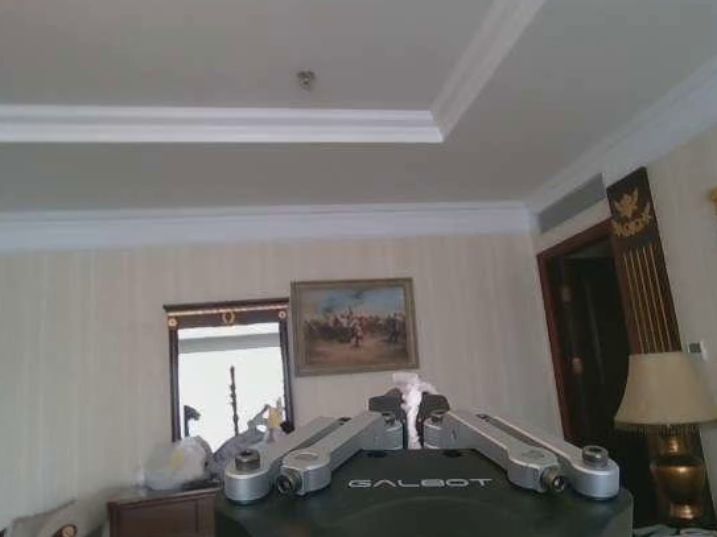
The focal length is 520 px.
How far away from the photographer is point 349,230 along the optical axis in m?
3.58

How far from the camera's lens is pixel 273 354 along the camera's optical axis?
3.27 meters

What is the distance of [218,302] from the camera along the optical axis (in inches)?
127.44

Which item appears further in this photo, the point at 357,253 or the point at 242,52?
the point at 357,253

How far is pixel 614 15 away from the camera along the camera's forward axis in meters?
1.84

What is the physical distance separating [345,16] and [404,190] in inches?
62.47

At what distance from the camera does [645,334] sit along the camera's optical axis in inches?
105.54

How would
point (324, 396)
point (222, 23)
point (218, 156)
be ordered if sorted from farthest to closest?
1. point (324, 396)
2. point (218, 156)
3. point (222, 23)

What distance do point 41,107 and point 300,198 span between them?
148.7cm

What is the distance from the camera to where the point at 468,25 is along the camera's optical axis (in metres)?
2.02

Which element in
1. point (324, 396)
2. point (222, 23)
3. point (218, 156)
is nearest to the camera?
point (222, 23)

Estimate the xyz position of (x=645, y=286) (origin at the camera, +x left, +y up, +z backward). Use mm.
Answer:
(-1504, -98, -2665)

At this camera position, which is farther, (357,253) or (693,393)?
(357,253)

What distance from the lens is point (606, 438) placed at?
337.0 centimetres

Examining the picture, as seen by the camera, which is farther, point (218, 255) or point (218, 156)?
point (218, 255)

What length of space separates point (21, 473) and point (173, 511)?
3.412 feet

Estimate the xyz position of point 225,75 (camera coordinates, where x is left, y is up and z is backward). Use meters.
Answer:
(0.555, 0.803, -2.208)

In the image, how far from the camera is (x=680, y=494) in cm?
214.7

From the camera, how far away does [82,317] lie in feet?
10.38

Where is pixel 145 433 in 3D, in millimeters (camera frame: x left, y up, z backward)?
(1256, -979, -3075)

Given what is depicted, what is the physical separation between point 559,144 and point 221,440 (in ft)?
8.55

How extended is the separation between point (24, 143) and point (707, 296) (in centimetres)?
314.6

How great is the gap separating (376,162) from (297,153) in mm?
473
